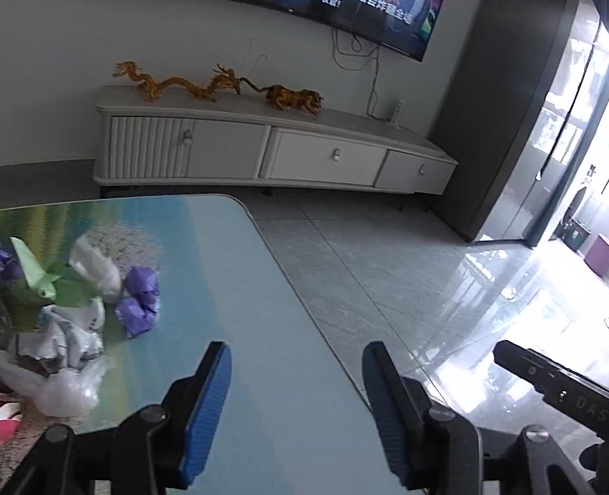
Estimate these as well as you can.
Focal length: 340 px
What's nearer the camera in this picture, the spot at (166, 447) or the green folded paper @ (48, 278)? The spot at (166, 447), it seems.
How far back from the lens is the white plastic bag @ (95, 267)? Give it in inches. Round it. Somewhere near 10 in.
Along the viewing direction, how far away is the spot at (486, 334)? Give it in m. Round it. The spot at (486, 334) sits about 1.22 m away.
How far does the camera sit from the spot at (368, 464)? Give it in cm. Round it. Its depth is about 23 cm.
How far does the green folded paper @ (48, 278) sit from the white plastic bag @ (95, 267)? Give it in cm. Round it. roughly 5 cm
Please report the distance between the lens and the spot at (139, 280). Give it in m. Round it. Close to 0.28 m.
